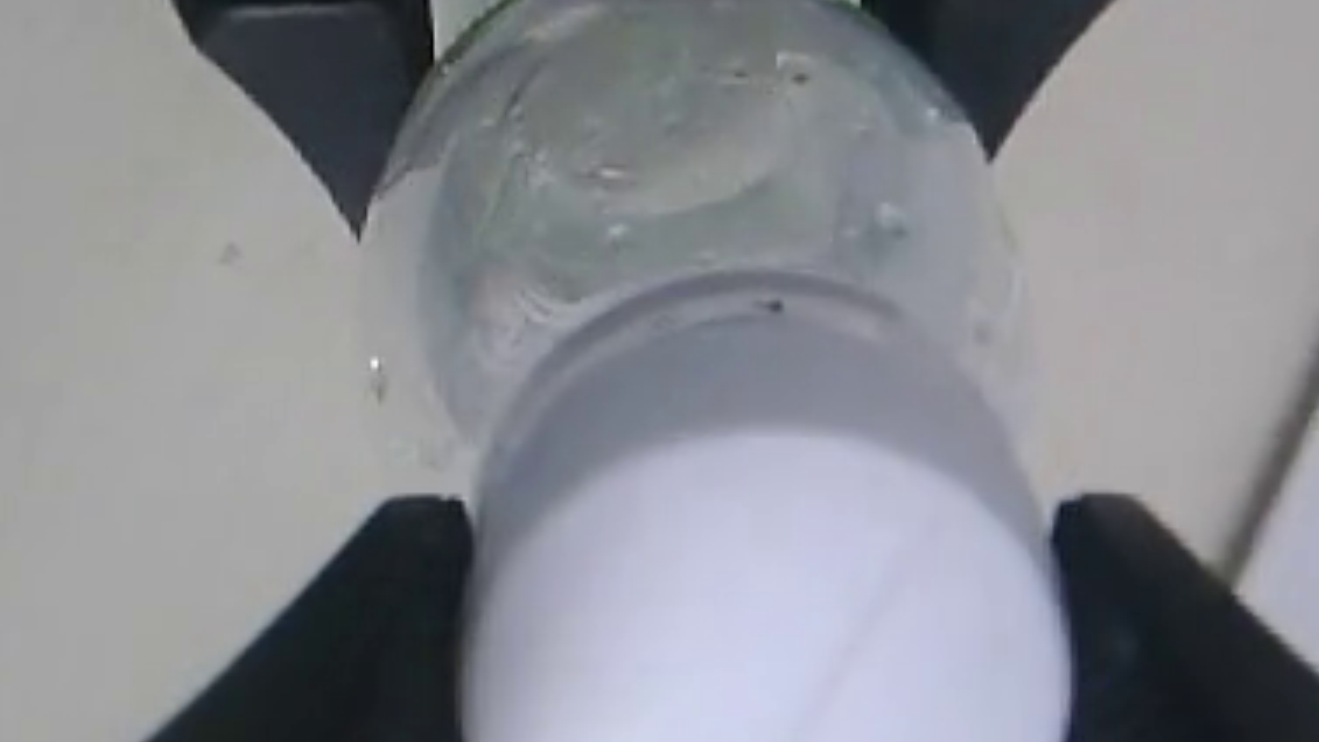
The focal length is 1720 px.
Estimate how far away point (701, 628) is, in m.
0.10
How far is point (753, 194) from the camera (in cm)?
14.4
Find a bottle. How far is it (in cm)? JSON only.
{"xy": [697, 285], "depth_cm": 12.3}
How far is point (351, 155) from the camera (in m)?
0.20
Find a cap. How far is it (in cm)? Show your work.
Location: (767, 666)
Endpoints: (463, 695), (1048, 570)
Size in the image = √((1048 − 463)² + (695 − 570)²) = 598 px
Physical size ≈ 3.5 cm
Depth = focal length × physical size ÷ size in the image = 1720 × 3.5 ÷ 598 = 10.1 cm
